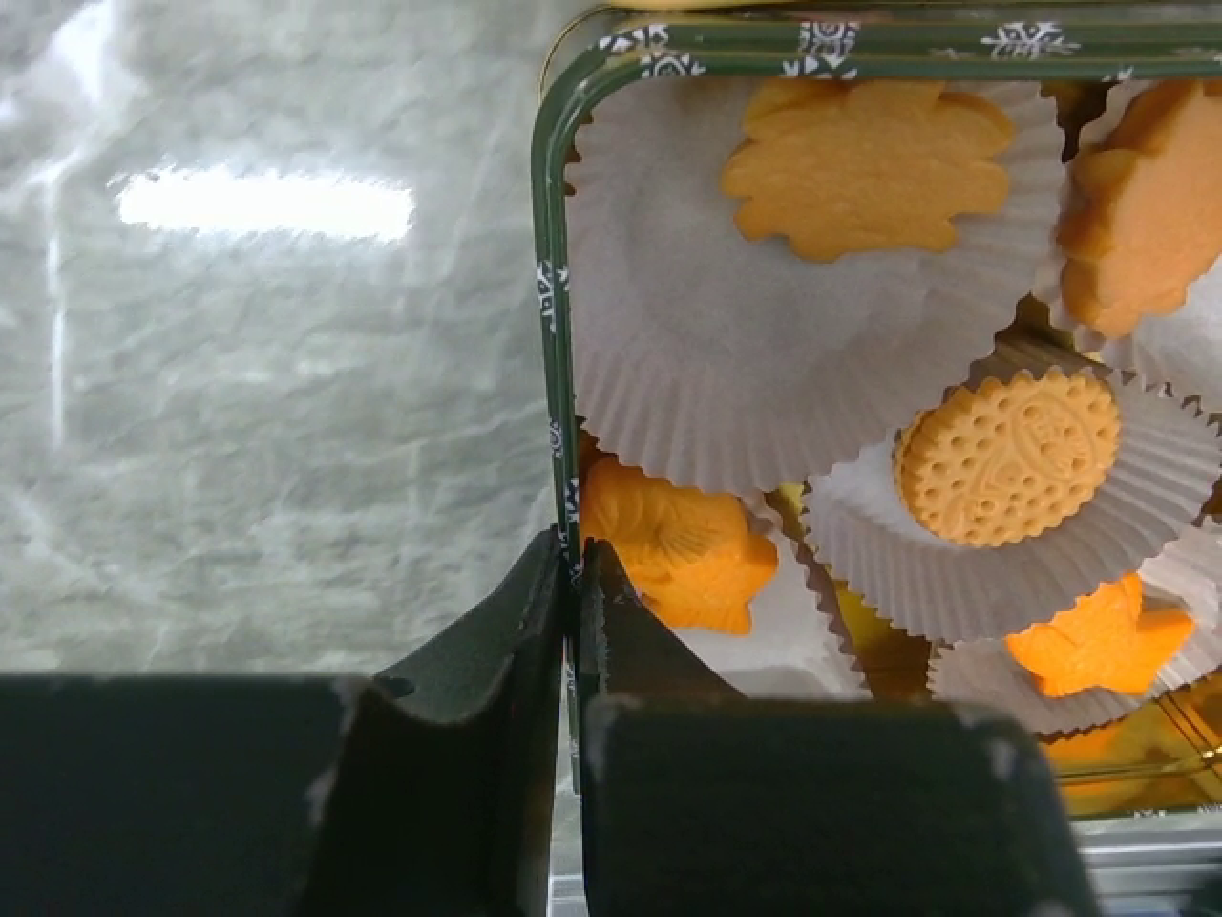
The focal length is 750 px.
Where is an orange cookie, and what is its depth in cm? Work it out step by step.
Position in the image: (846, 167)
Edges: (724, 170), (1003, 170)
Size in the image = 1003 - 724 = 279 px
True size ≈ 4.1 cm
Depth = focal length · true size / size in the image = 750 · 4.1 / 279 = 11.0 cm
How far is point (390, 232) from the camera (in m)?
0.140
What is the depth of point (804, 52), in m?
0.082
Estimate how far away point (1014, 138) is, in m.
0.109
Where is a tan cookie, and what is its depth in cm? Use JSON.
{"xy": [1142, 237], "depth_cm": 11.9}
